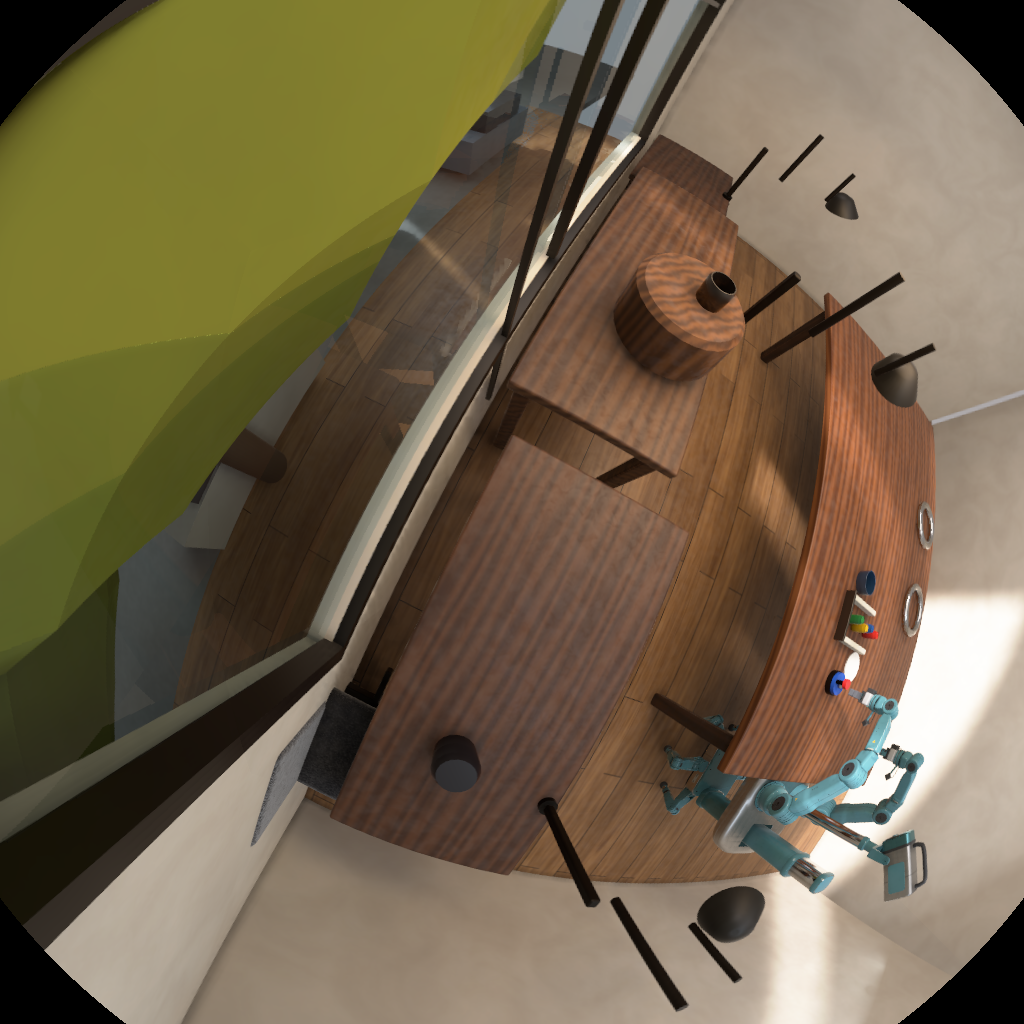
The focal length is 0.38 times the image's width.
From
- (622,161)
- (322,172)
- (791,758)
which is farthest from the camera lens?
(622,161)

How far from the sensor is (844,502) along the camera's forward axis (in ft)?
4.050

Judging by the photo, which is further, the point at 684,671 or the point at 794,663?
the point at 684,671

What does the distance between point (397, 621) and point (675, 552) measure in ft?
3.898

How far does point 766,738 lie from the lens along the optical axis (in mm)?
1055

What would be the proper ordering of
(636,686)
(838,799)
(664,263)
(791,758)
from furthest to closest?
(838,799) → (636,686) → (791,758) → (664,263)

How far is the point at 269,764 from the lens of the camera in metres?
0.582

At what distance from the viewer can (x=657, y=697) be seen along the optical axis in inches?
67.58

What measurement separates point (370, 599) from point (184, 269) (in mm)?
1101

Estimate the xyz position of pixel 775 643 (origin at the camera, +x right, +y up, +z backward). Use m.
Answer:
(0.970, -0.484, -1.137)

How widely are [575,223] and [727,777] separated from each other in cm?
262.2

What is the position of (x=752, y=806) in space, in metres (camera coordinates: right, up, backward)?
(1.017, -1.246, -1.070)

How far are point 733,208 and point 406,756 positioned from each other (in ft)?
13.172

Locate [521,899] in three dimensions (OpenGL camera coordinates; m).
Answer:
(0.049, -1.997, -1.275)

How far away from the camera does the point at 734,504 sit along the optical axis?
1.963m

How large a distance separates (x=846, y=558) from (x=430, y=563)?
1845 mm

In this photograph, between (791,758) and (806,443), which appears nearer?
(791,758)

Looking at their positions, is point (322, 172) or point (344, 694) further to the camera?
point (344, 694)

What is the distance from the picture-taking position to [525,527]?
1022 millimetres

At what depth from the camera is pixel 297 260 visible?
0.565ft

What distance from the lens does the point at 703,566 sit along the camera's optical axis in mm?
1885

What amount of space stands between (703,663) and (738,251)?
10.302ft

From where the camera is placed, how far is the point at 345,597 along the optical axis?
0.805 meters
